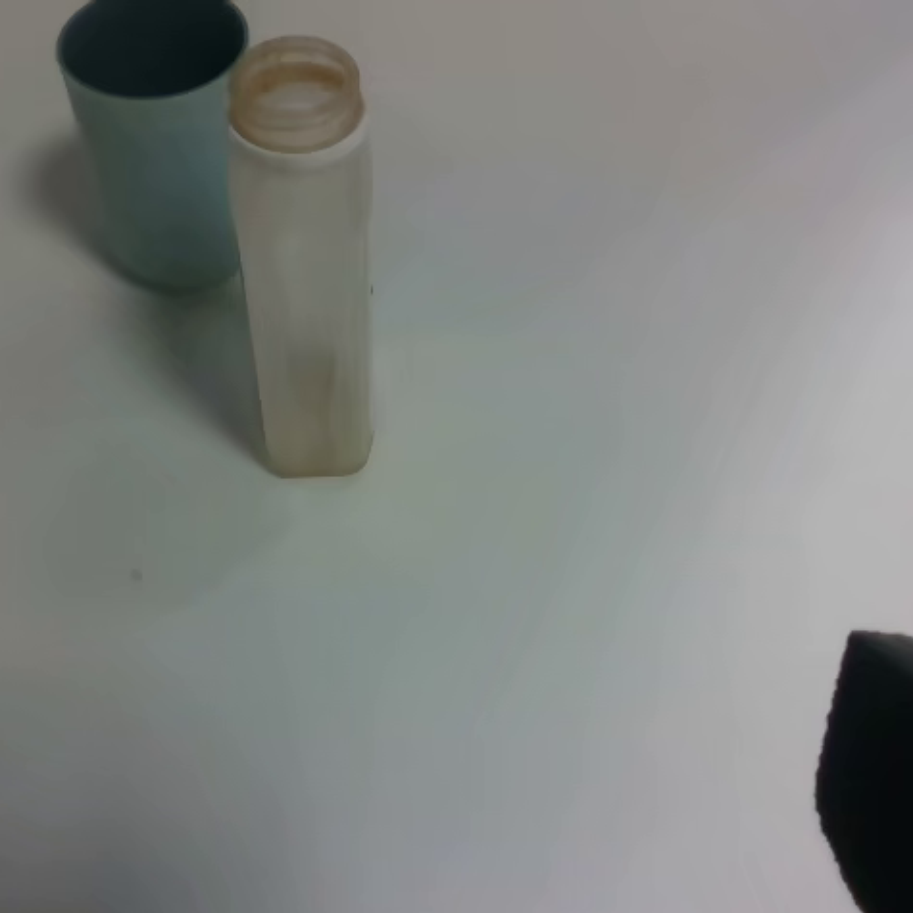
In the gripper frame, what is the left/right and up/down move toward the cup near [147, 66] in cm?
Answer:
Roughly 5.6 centimetres to the left and 4.0 centimetres up.
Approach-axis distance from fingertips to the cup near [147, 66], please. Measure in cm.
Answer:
Close to 38.0 centimetres.
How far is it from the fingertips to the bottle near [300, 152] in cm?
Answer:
Close to 21.7 centimetres.
